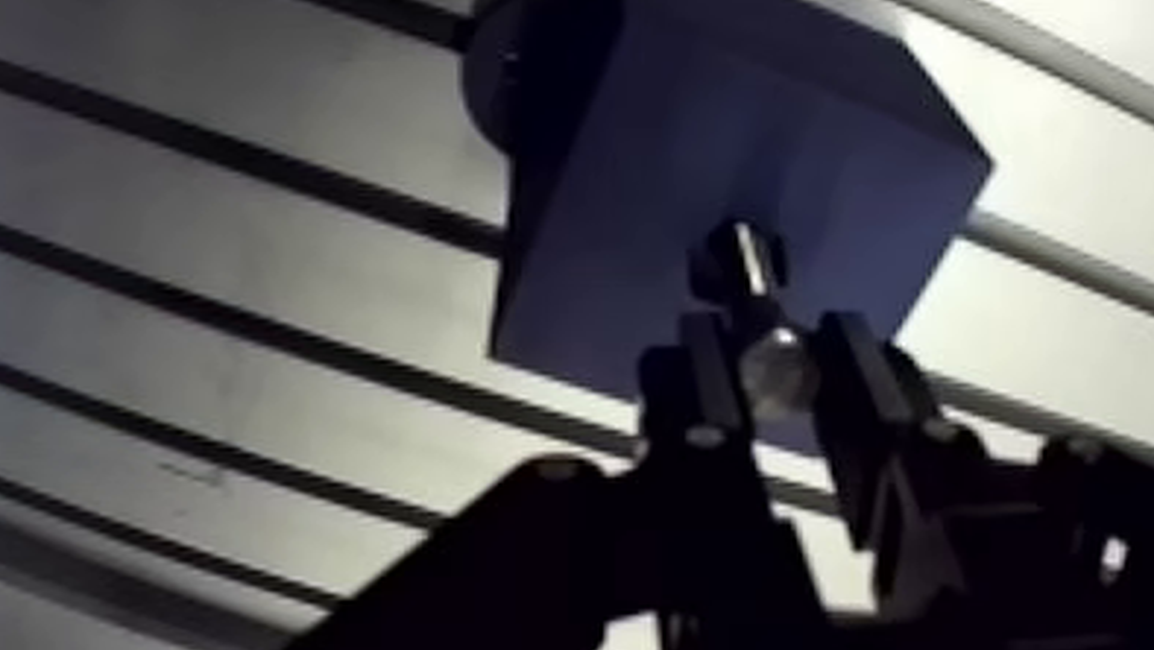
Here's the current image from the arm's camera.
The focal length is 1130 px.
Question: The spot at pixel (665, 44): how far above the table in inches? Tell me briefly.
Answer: Its height is 2.7 inches.

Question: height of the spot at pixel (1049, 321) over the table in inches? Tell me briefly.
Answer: Its height is 0.0 inches.

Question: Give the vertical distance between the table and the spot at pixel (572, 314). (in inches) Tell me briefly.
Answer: It's 2.8 inches up.

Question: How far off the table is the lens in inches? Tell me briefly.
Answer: It's 9.9 inches up.

